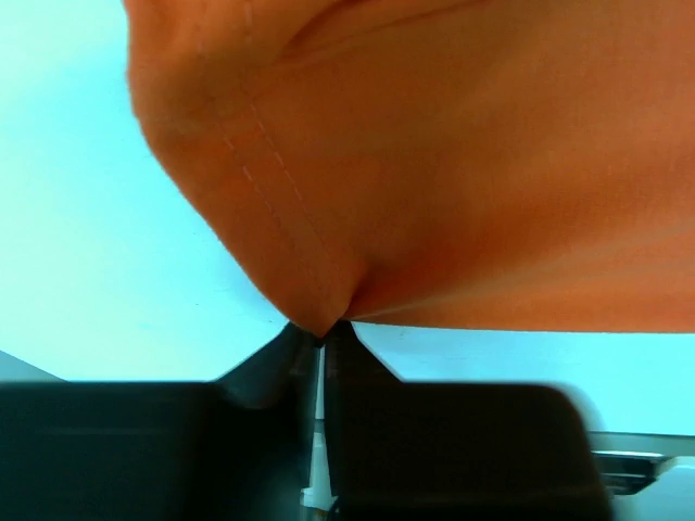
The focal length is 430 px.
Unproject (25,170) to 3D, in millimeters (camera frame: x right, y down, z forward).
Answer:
(-82, -25, 111)

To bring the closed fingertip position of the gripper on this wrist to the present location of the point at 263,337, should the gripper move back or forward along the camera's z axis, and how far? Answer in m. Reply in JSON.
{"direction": "back", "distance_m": 0.042}

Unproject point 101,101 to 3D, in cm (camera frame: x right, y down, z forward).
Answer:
(-5.0, -3.4, 8.9)

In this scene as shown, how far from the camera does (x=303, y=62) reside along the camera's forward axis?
0.254ft

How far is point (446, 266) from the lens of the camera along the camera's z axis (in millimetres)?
109

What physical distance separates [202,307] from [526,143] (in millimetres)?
126

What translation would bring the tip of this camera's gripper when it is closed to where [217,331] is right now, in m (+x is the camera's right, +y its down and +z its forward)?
(-0.046, 0.012, 0.030)

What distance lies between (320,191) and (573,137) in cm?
5.4

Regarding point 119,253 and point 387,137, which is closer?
point 387,137

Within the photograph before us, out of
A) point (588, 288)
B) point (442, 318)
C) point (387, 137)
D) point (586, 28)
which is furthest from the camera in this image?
point (442, 318)

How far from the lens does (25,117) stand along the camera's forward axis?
9.5cm

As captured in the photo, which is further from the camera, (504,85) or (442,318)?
(442,318)

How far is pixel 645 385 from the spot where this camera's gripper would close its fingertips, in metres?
0.13

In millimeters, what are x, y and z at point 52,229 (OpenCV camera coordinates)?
(-90, -11, 132)

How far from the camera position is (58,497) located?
3.6 centimetres

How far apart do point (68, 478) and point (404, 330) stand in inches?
5.00

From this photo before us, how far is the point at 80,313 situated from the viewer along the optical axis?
0.18m

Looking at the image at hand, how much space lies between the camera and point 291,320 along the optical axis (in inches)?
5.19

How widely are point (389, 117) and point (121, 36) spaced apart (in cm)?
5.1

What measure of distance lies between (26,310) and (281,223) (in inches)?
5.99

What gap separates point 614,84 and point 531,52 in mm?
15

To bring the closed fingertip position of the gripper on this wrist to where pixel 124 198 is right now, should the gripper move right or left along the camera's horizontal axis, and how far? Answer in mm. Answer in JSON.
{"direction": "left", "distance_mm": 53}

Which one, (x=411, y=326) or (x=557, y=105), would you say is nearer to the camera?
(x=557, y=105)

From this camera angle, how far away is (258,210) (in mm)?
108

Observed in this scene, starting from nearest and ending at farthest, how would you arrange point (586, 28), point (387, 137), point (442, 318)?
point (586, 28), point (387, 137), point (442, 318)

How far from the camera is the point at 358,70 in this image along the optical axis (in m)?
0.08

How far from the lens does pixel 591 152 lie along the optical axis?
0.08 m
